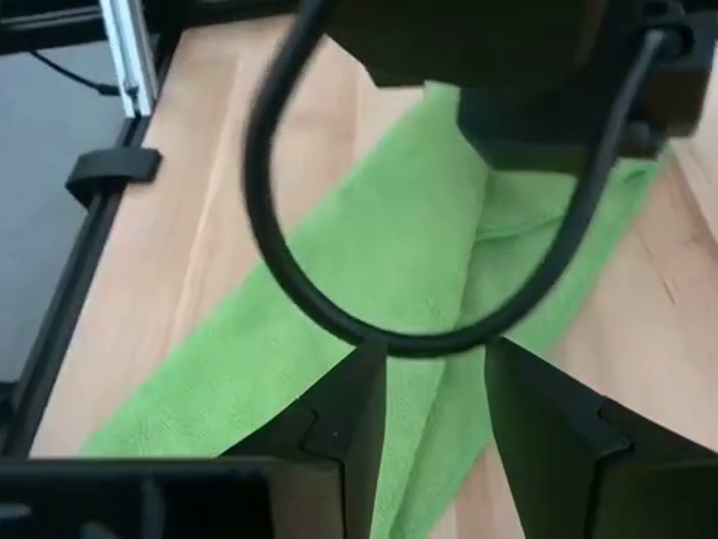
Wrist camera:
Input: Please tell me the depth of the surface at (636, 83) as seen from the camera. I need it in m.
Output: Looks like 0.127 m.
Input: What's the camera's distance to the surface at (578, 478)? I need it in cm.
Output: Around 6.3 cm.
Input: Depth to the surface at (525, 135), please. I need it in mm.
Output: 144 mm.
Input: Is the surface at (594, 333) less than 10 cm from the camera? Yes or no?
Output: No
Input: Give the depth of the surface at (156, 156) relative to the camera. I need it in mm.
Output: Estimated at 323 mm.
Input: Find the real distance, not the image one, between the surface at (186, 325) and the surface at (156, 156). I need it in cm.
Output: I'd say 12.9 cm.
